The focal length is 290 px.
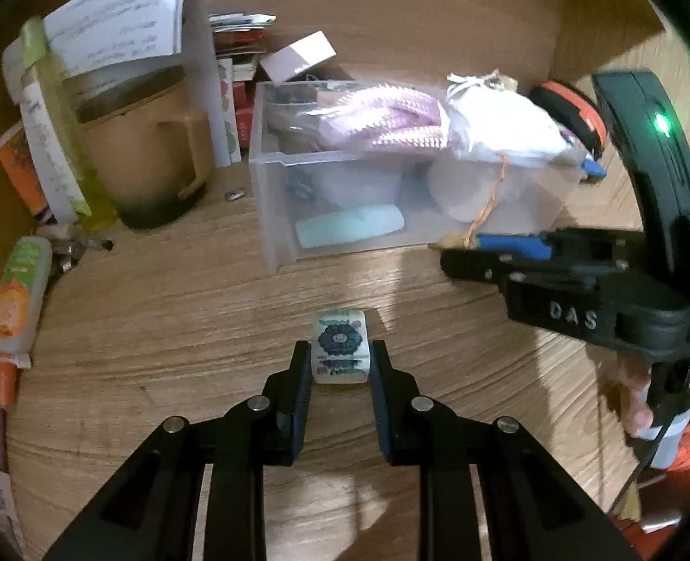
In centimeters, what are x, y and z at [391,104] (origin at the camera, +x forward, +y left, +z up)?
(10.0, -1.9, 7.2)

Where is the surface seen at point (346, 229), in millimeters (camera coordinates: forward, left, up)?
(163, -1, 30)

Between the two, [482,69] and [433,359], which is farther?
[482,69]

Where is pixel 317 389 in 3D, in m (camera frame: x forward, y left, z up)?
(0.129, 0.013, -0.053)

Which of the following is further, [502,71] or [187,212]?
[502,71]

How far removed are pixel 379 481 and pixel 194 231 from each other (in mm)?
199

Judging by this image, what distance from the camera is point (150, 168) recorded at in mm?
149

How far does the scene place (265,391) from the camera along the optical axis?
0.088m

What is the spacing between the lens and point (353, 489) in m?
0.100

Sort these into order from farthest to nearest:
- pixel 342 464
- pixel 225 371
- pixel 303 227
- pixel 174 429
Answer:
pixel 303 227 → pixel 225 371 → pixel 342 464 → pixel 174 429

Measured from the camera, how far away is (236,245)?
183 mm

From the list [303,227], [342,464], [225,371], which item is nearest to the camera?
[342,464]

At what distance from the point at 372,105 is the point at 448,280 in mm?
119

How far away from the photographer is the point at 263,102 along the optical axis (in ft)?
0.550

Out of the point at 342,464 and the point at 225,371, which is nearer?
the point at 342,464

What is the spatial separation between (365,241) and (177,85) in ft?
0.552

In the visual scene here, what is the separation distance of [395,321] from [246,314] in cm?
8.3

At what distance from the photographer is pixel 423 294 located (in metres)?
0.168

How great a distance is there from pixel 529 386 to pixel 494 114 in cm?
17.1

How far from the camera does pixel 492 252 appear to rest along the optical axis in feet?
0.445

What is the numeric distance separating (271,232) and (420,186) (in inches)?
3.34

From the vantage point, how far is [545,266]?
3.88 inches

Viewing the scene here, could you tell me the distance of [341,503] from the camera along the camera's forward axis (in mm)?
96
